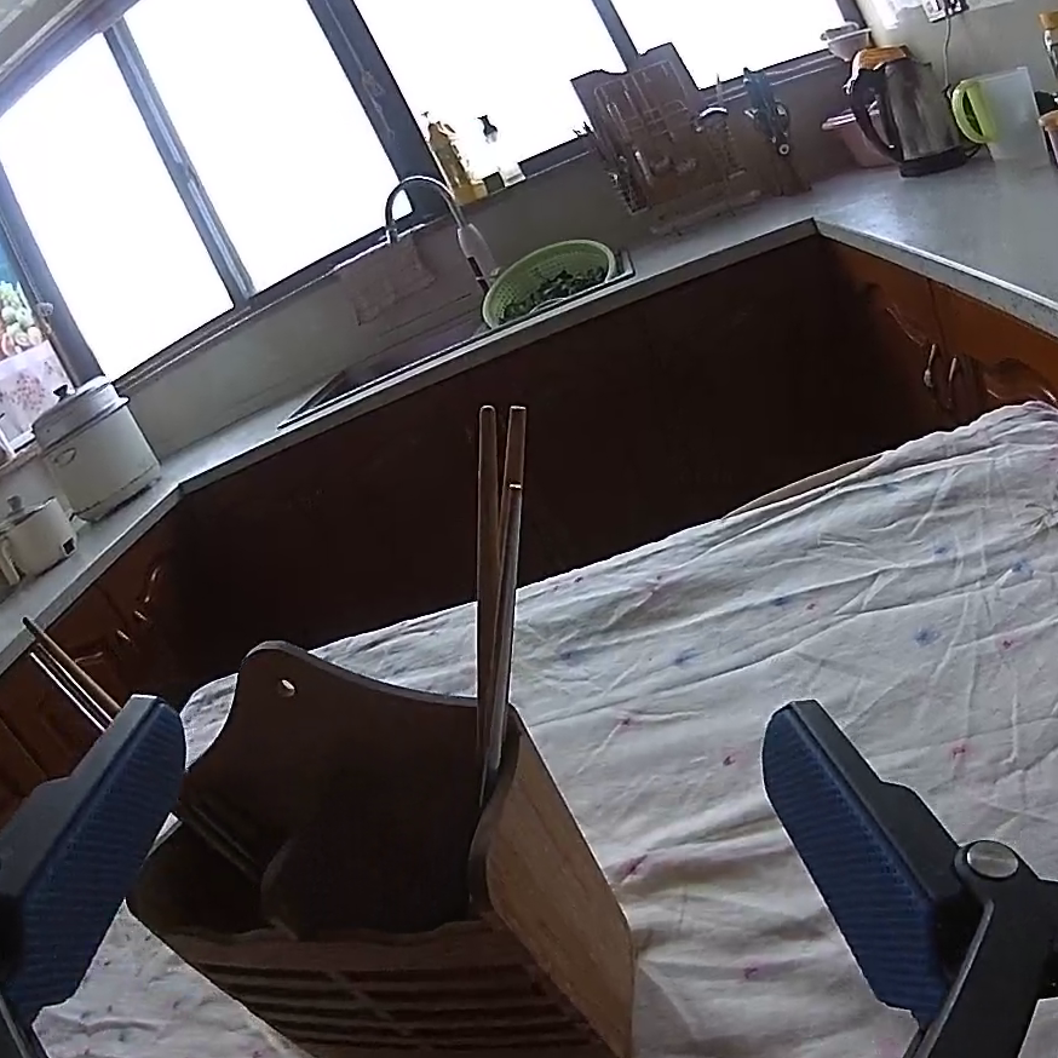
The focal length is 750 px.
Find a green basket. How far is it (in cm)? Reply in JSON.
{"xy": [590, 260], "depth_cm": 155.4}
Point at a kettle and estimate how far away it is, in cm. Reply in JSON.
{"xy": [900, 107], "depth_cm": 105.9}
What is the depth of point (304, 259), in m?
2.108
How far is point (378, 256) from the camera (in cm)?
185.3
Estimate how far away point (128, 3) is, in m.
1.778
